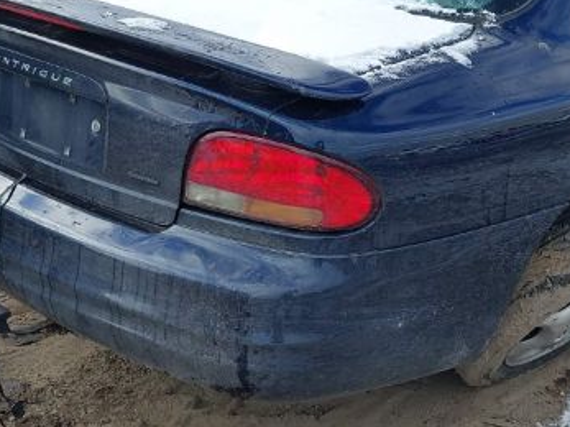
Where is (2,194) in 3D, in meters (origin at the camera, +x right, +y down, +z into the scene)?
(-0.73, -0.05, 2.75)

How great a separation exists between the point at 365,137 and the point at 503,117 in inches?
16.4

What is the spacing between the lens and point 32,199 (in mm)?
2671

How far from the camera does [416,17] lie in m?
2.67

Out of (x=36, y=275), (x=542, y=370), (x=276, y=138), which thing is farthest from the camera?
(x=542, y=370)

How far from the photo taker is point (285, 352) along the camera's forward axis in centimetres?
231

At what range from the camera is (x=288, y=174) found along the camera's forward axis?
2245mm

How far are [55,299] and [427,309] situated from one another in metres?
0.91

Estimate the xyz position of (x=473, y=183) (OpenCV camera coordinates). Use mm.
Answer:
(452, -72, 2436)

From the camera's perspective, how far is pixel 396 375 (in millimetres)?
2504

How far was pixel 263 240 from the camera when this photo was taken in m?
2.29

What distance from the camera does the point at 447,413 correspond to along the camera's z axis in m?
2.97

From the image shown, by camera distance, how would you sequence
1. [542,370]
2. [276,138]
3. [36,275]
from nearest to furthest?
[276,138] < [36,275] < [542,370]

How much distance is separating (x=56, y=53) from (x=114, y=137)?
28 cm

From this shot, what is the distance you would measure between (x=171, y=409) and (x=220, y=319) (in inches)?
31.2

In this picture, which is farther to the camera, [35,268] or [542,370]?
[542,370]

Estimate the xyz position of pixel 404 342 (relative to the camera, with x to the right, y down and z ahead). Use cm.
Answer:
(29, 31, 245)

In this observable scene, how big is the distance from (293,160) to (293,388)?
0.53 m

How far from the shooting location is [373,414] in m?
2.97

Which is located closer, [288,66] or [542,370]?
[288,66]

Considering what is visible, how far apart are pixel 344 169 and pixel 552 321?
105 centimetres

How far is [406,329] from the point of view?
8.00 feet

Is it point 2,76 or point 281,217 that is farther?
point 2,76
